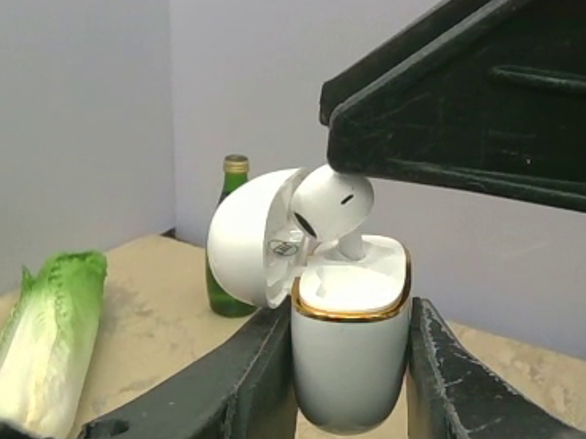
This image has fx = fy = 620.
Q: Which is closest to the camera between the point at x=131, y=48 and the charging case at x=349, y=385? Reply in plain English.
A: The charging case at x=349, y=385 is in front.
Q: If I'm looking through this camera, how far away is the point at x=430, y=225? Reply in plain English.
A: I'd estimate 77.5 cm.
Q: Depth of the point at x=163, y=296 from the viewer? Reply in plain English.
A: Its depth is about 79.0 cm.
